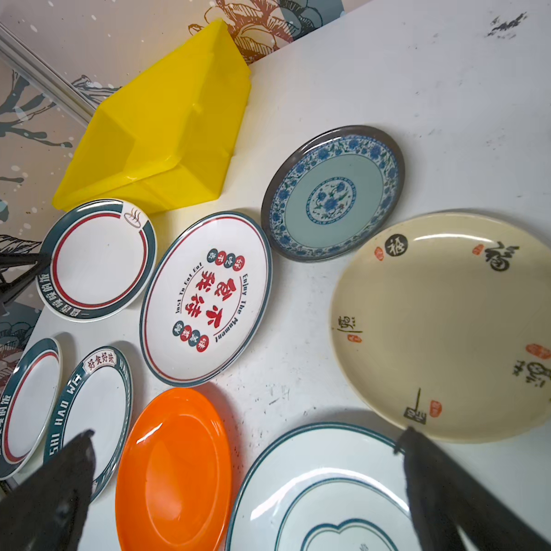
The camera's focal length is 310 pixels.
Could you check if the orange plate at 176,471 is to the left or right of the cream plate at 460,318 in this image?
left

quick one: in the image, would the cream plate at 460,318 go down or up to get to the orange plate at 176,471?
down

